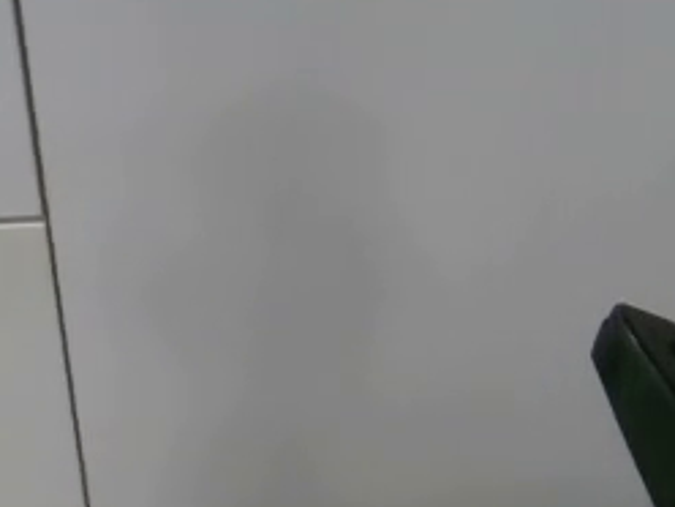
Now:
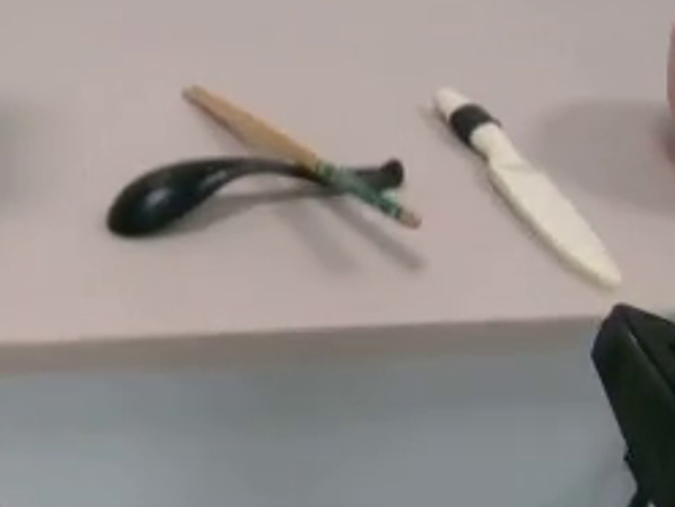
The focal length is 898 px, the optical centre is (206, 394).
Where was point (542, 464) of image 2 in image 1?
out of view
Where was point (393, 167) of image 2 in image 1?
out of view
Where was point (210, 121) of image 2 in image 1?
out of view
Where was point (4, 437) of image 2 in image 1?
out of view
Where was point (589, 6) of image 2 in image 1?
out of view
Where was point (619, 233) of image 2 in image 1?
out of view
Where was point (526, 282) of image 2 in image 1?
out of view
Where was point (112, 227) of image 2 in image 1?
out of view
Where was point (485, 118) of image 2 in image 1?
out of view
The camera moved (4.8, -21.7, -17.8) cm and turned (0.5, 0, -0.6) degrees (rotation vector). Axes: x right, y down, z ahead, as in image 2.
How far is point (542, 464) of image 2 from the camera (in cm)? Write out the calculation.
Same point in image 1: out of view, so can't triangulate
Depth ≈ 48.6 cm
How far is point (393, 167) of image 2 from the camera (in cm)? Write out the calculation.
Same point in image 1: out of view, so can't triangulate
Depth ≈ 49.7 cm
